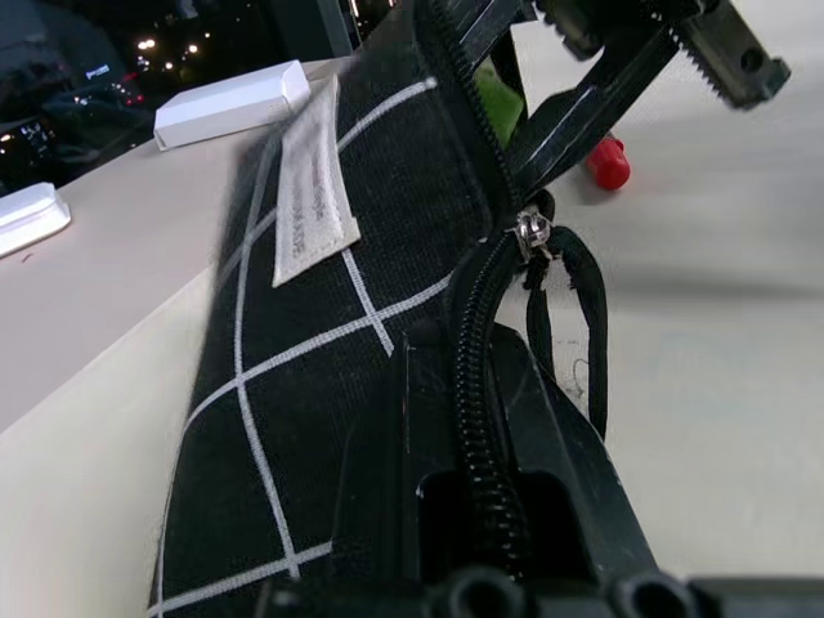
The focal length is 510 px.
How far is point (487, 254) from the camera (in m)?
0.097
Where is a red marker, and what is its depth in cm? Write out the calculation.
Location: (608, 164)
Edges: (595, 180), (623, 152)
Size in pixels = sqrt((623 - 595)**2 + (180 - 152)**2) = 40 px
Physical size ~ 1.8 cm
Distance from the camera = focal length * physical size / size in pixels = 510 * 1.8 / 40 = 22.9 cm
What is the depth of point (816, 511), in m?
0.115
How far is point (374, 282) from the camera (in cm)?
11.2
